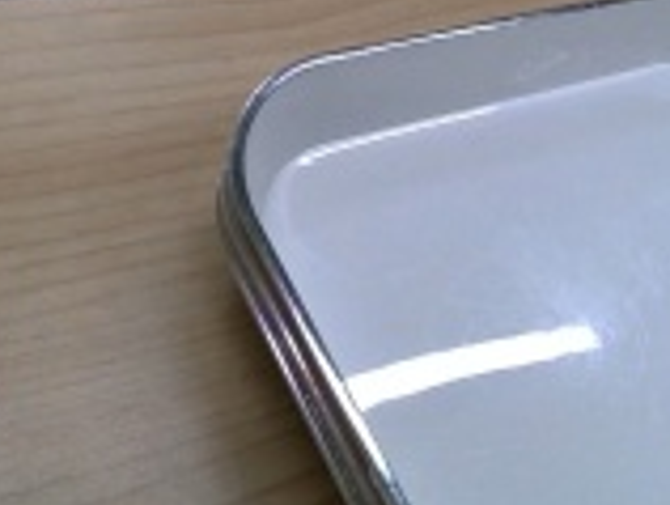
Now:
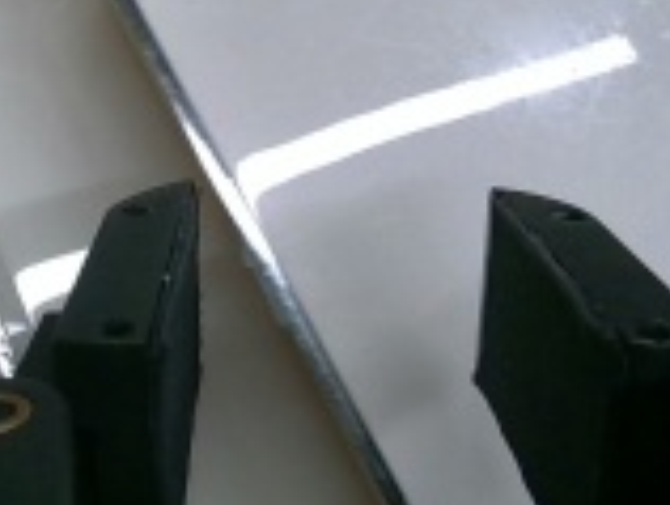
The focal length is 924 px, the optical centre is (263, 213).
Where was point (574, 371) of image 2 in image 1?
on the gripper
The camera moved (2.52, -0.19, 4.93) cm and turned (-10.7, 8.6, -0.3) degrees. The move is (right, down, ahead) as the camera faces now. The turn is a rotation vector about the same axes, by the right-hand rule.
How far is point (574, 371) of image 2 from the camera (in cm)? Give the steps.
Same point in image 1: it moves with the camera, so can't triangulate
Depth: about 7.6 cm
